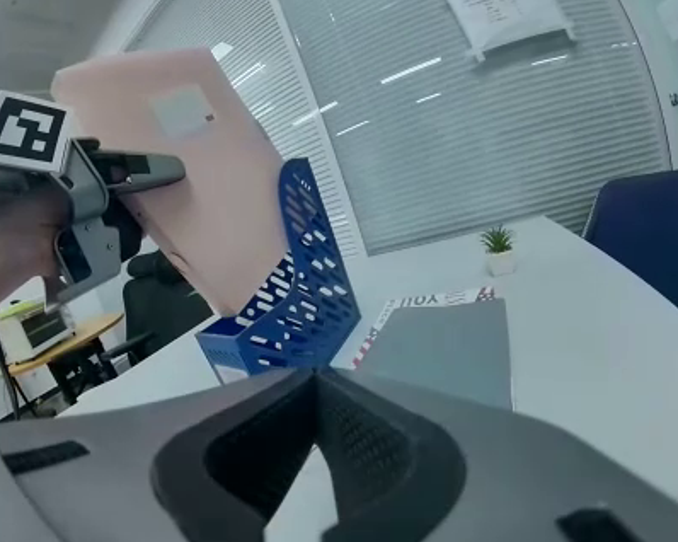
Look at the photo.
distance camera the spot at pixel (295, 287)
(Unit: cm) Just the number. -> 33.9
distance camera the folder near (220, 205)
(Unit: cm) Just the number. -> 27.0
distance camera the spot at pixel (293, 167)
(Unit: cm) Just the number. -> 37.7
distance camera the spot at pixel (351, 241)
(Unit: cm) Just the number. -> 90.0
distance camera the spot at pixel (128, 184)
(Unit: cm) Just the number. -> 16.4
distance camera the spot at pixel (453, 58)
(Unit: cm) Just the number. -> 58.7
